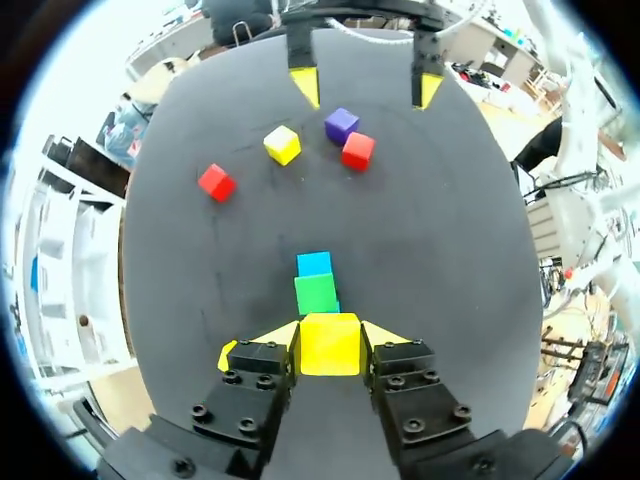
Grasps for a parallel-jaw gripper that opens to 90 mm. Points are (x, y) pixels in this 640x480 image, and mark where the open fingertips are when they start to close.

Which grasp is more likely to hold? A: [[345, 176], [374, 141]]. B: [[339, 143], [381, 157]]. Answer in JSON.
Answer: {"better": "A", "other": "blocked"}

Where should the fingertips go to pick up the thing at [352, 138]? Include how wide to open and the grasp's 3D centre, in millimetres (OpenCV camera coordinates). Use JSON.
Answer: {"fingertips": [[323, 167], [385, 145]], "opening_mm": 87, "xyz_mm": [32, -108, 239]}

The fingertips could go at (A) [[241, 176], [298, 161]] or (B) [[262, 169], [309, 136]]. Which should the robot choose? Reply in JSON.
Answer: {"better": "B", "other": "slips"}

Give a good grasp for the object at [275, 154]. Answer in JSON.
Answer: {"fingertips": [[263, 150], [306, 152]]}

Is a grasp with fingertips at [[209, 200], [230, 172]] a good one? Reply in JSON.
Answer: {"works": true}

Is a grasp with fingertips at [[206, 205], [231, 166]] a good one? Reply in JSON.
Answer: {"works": true}

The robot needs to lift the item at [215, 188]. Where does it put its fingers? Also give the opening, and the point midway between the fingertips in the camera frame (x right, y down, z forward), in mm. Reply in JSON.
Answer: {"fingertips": [[207, 199], [234, 172]], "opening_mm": 48, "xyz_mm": [-139, -75, 236]}

